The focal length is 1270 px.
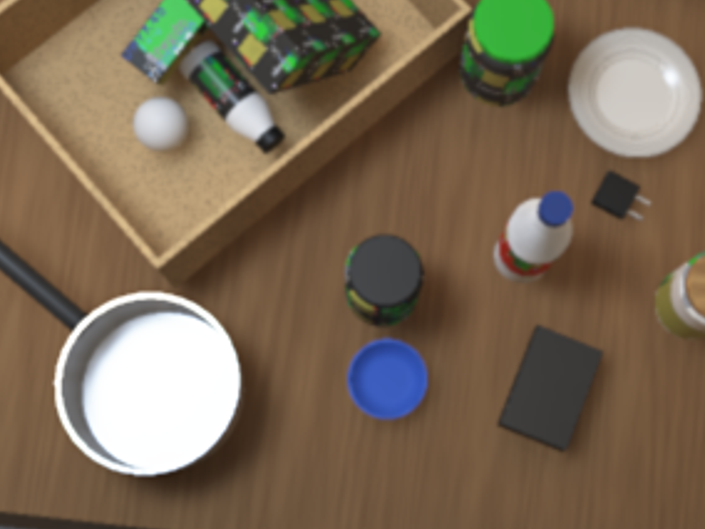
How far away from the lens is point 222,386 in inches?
51.65

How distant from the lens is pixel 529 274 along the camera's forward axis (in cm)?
127.9

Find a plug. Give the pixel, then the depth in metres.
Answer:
[616,194], 1.335 metres

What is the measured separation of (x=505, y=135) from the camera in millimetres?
1363

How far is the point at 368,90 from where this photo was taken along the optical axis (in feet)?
4.091

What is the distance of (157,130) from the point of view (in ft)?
4.285

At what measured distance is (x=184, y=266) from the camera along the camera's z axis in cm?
128.7

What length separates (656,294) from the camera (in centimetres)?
132.2

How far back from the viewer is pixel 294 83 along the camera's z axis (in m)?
1.262
